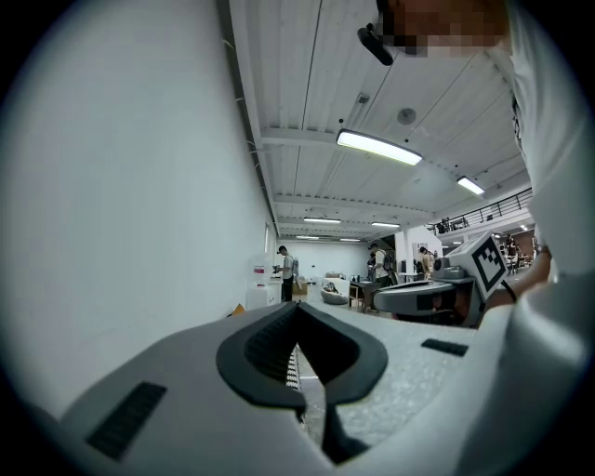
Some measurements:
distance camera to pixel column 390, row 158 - 60.1 in
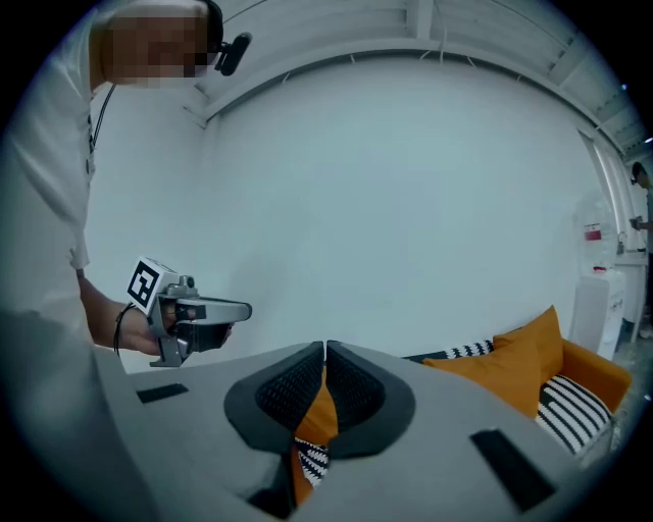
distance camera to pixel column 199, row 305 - 6.2 in
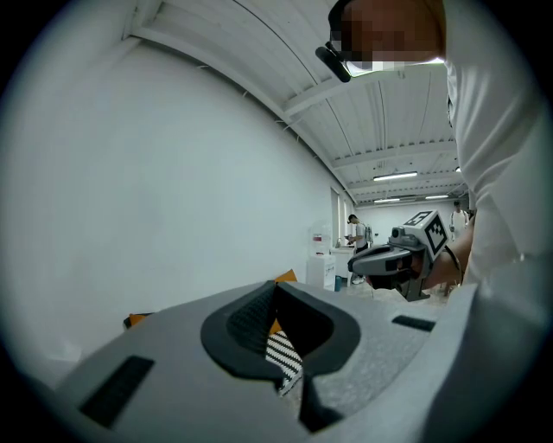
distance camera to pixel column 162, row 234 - 24.5 in
